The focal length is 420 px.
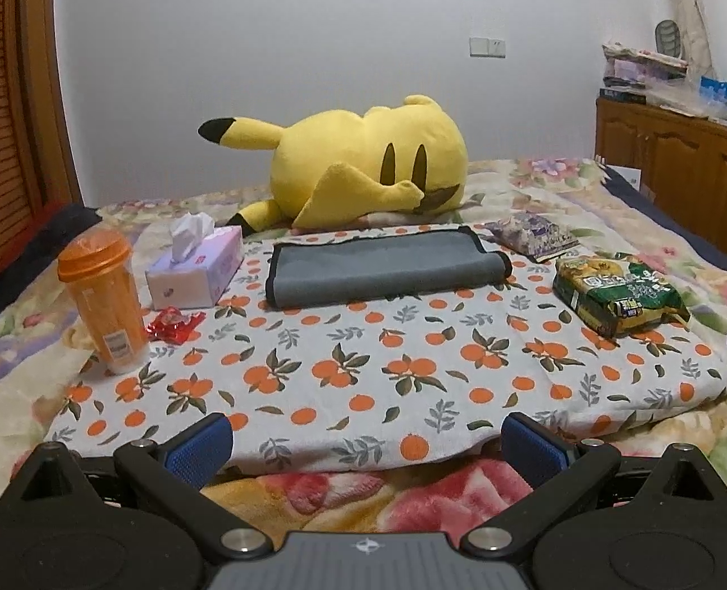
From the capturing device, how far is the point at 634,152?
151.0 cm

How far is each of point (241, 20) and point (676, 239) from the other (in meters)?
1.76

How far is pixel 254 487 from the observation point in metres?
0.27

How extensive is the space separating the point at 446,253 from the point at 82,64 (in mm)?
1977

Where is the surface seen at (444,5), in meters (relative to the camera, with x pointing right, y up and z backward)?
(0.348, 1.283, -1.495)

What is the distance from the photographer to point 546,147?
5.993 ft

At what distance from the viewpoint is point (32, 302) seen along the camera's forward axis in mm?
538

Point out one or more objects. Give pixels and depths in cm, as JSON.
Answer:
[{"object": "yellow plush toy", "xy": [365, 162], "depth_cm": 75.1}, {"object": "orange-print cloth", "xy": [376, 380], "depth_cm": 36.3}, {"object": "green snack pack", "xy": [621, 291], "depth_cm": 40.2}, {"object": "orange bottle", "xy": [104, 299], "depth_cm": 34.7}, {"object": "wooden cabinet", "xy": [714, 179], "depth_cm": 103.8}, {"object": "purple packet", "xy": [530, 235], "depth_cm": 58.8}]

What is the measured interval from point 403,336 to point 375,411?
0.370ft

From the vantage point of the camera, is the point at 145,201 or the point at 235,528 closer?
the point at 235,528

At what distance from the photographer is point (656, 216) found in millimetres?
814

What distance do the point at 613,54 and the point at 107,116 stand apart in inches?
95.06

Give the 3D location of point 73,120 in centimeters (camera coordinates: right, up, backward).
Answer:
(-140.7, 87.3, -154.2)

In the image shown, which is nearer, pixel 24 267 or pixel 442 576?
pixel 442 576

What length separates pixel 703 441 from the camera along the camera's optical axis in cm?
28.0

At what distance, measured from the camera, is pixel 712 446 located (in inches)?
10.67

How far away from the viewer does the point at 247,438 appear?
303 mm

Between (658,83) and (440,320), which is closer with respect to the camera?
(440,320)
